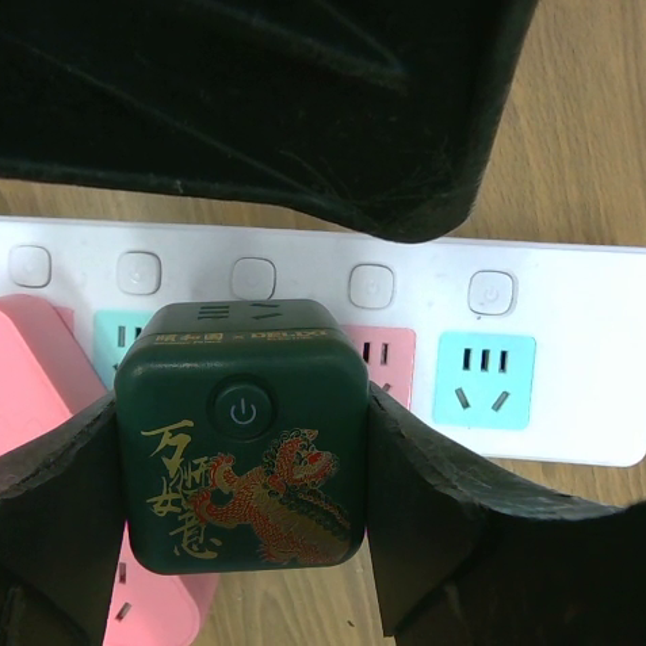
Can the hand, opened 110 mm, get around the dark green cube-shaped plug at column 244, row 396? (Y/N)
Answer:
Y
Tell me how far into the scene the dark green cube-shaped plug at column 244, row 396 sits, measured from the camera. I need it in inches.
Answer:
4.5 in
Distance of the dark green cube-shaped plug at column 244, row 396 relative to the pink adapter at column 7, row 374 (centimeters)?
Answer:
9.9 cm
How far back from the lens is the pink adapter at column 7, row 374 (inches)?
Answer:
6.8 in
